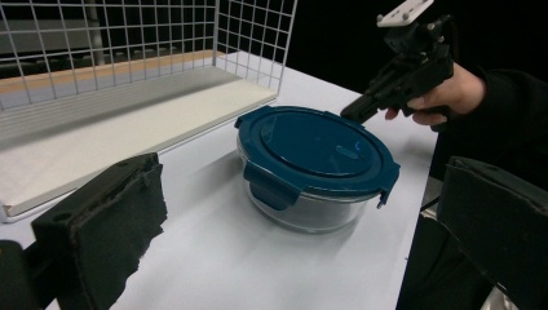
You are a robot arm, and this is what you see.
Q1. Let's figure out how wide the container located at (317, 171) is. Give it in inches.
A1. 5.5 in

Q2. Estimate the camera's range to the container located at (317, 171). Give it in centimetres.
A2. 22.2 cm

